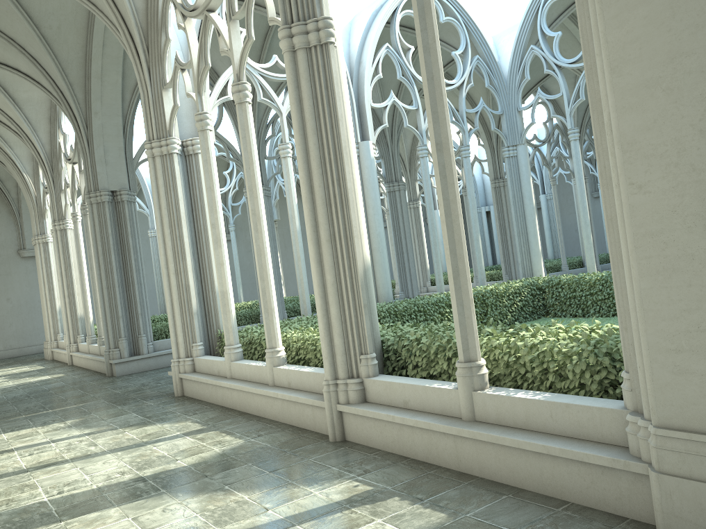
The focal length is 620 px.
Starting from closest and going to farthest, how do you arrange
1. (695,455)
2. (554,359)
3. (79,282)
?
(695,455) → (554,359) → (79,282)

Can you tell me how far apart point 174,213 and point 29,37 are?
19.9ft

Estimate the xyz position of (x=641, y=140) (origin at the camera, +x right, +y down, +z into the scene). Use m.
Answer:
(1.49, -0.64, 3.18)

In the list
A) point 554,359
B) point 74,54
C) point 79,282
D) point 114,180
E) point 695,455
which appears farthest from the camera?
point 79,282

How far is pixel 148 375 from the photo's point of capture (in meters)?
12.9

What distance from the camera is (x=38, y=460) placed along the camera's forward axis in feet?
22.1

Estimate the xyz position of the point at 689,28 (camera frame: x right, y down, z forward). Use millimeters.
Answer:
(1605, -1128, 2934)

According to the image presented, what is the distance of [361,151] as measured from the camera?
469 inches

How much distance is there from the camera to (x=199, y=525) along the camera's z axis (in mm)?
4275

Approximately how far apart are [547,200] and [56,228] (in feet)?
71.0

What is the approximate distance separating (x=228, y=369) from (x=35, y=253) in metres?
15.0

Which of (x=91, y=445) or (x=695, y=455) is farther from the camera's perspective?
(x=91, y=445)

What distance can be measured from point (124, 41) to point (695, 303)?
9.34 m

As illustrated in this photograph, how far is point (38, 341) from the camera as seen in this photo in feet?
79.1

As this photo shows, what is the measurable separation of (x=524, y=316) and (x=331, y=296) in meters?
8.00

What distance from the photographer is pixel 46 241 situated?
20049mm

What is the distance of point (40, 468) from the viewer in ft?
20.9

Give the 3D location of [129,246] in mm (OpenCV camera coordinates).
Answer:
(-4975, -394, 13730)

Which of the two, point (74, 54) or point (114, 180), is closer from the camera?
point (74, 54)

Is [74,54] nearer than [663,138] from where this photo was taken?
No

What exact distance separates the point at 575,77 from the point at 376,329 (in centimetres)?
1889

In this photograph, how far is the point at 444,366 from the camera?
17.9 feet

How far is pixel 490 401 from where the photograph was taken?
455 cm
